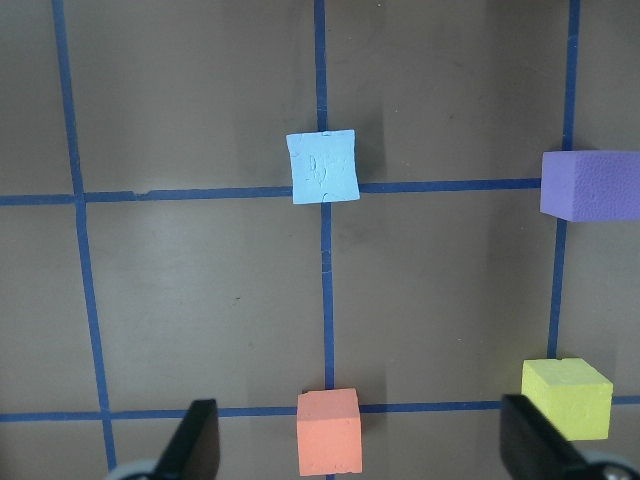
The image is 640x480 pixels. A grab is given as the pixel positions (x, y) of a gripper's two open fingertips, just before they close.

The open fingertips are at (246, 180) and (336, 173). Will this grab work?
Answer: No

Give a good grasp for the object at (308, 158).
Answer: [[281, 170], [364, 162]]

